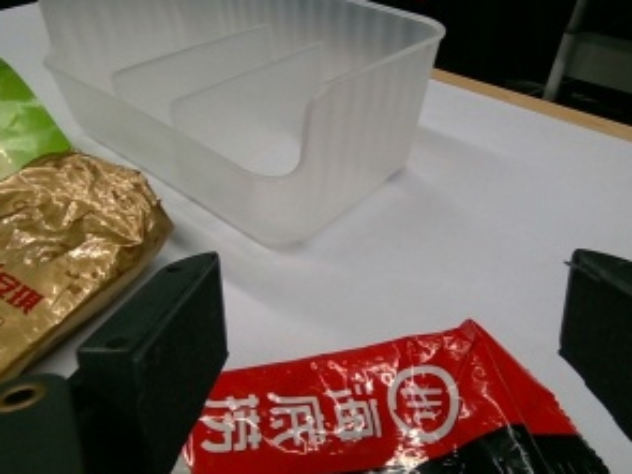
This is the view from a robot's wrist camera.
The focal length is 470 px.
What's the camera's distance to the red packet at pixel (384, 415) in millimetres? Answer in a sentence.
The red packet at pixel (384, 415) lies at roughly 156 mm from the camera.
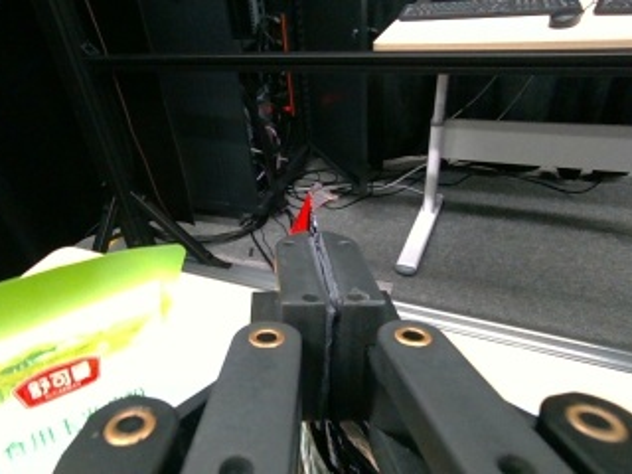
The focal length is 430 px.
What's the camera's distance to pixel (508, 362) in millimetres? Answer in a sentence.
Pixel (508, 362) lies at roughly 397 mm from the camera.
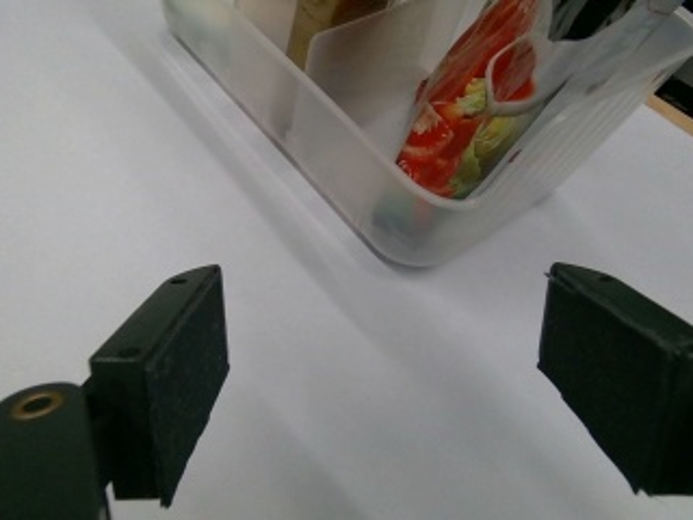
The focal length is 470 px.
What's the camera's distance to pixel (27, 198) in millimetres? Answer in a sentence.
Pixel (27, 198) lies at roughly 183 mm from the camera.
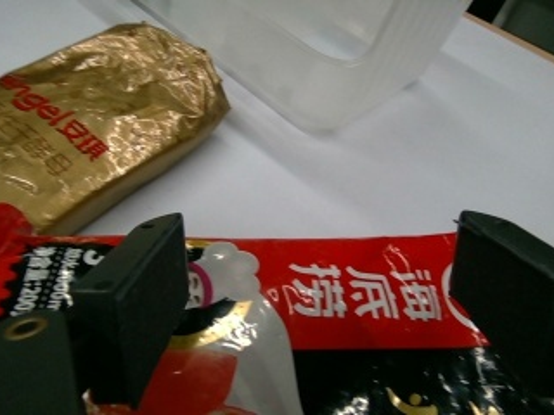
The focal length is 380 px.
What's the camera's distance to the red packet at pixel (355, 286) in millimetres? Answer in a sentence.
The red packet at pixel (355, 286) lies at roughly 125 mm from the camera.
